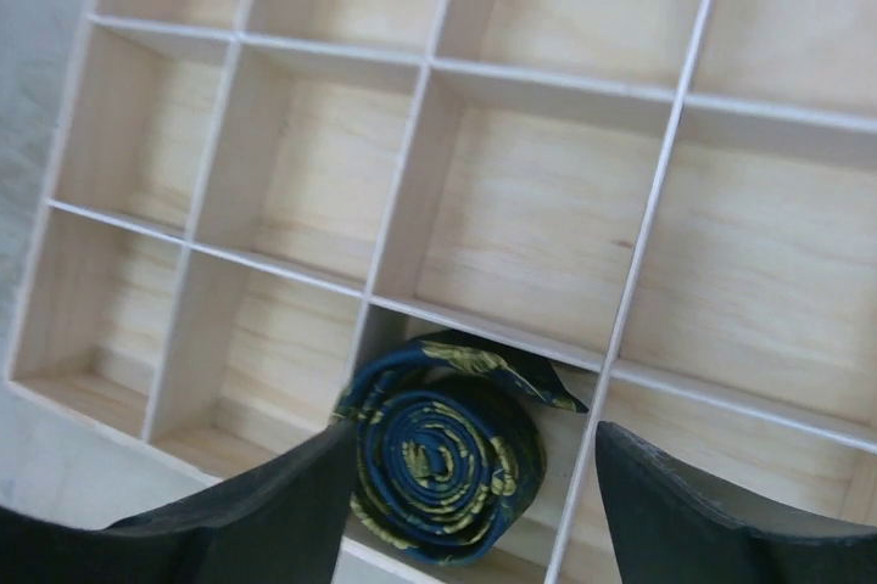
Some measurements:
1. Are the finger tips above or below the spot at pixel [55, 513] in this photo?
Above
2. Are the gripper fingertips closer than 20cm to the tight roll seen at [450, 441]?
Yep
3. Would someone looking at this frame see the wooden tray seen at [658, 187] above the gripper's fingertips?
Yep
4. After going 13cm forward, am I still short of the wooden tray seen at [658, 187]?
Nope
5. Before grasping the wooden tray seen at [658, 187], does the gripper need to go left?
Nope
